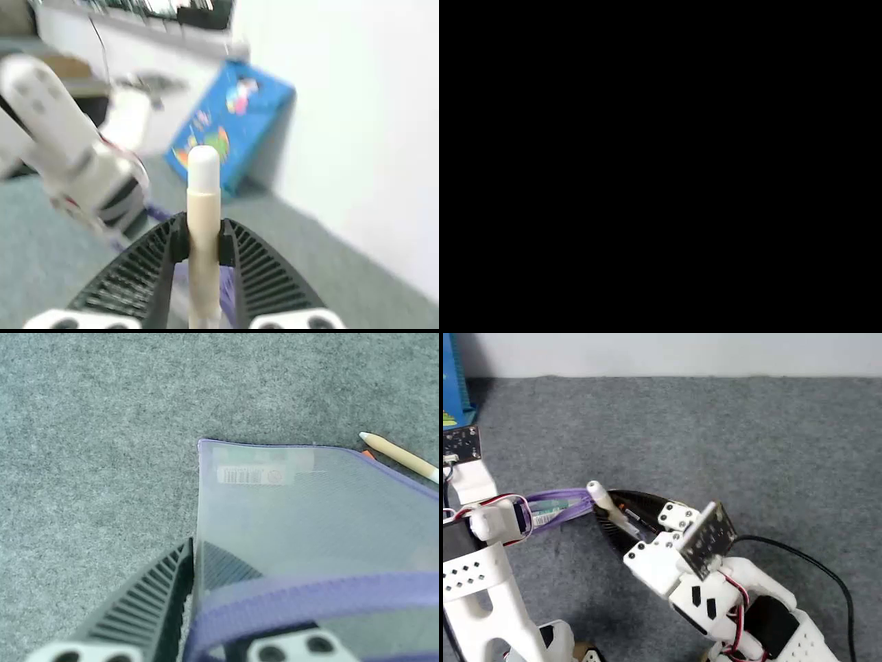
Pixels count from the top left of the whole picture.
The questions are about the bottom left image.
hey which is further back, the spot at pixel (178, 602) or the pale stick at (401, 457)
pale stick at (401, 457)
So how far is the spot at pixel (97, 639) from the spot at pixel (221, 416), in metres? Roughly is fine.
0.23
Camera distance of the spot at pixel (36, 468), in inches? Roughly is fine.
11
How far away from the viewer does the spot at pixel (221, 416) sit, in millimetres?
275
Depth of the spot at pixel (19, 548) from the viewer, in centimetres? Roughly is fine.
27
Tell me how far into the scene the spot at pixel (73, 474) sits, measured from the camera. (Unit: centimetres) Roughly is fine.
27
